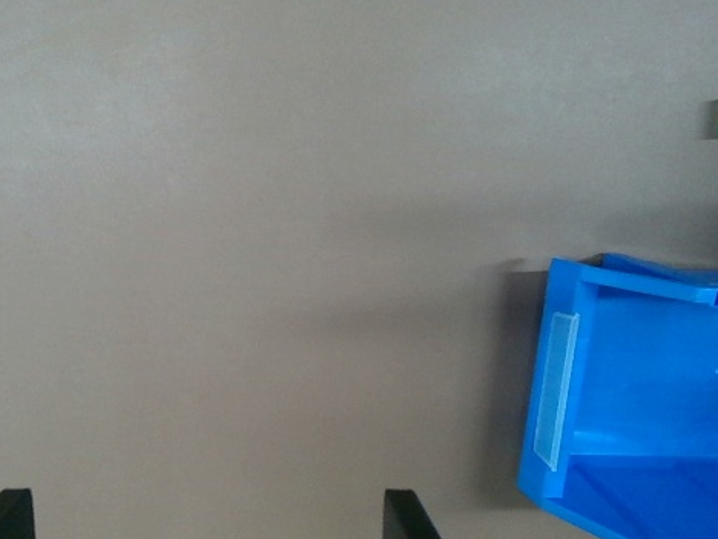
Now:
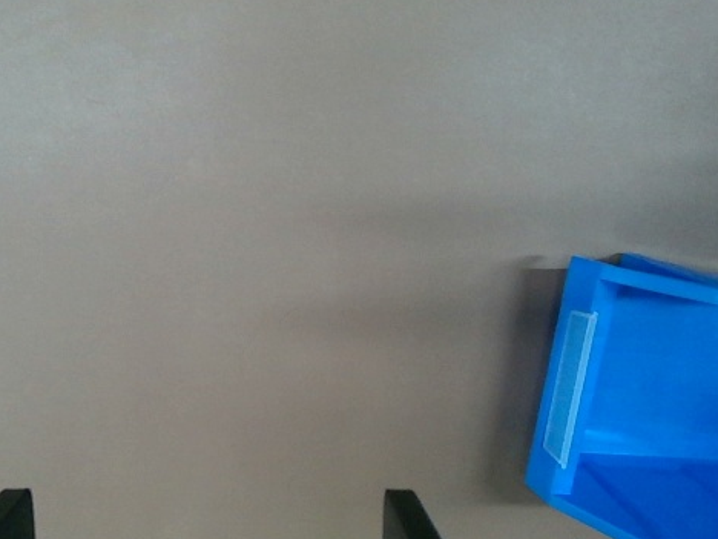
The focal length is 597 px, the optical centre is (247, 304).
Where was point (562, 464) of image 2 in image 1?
[552, 467]
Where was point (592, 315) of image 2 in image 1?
[574, 316]
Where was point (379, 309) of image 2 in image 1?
[363, 318]
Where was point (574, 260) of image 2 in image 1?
[554, 262]
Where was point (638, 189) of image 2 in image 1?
[617, 189]
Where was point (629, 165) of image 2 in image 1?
[606, 165]
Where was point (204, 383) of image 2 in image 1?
[193, 397]
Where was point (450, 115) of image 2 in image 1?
[425, 123]
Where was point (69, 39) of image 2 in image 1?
[45, 62]
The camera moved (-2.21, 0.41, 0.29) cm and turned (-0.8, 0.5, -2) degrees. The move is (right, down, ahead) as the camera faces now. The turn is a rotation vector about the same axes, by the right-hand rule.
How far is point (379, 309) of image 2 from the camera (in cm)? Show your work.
Same point in image 1: (363, 318)
Lens distortion: small
Corrected for the turn = (363, 318) rotated by (0.8, -0.5, 2) degrees = (357, 314)
Parallax in x = 357 − 379 = -22 px
Pixels from centre = 357 − 247 = 110 px
Depth = (focal length × move right − pixels from centre × move ahead) ÷ parallax = (597 × (-2.21) − 110 × 0.29) ÷ (-22) = (-1319.37 − 31.9) ÷ (-22) = -1351.27 ÷ (-22) = 61.4 cm
